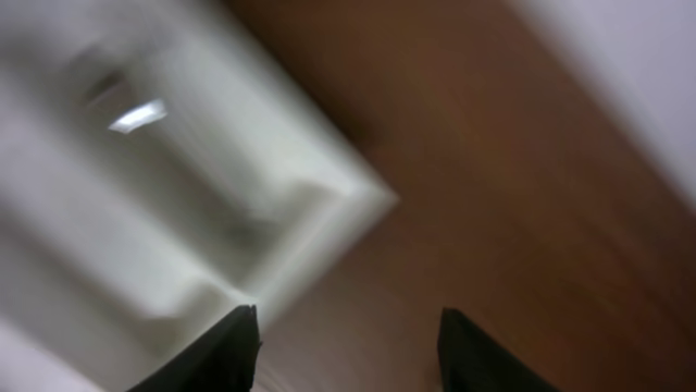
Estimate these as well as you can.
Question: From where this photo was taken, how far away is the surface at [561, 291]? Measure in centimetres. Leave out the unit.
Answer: 34.6

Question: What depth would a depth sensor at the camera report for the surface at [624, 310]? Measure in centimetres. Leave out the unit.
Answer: 35.9

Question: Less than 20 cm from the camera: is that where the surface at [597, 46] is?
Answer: no

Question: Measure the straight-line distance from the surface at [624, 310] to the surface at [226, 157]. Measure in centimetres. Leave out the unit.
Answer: 41.8

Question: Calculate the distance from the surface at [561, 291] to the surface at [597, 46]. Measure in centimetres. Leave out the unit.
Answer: 23.5

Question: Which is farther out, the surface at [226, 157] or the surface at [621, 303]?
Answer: surface at [621, 303]

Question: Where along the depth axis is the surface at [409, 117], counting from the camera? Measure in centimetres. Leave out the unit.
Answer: 32.0

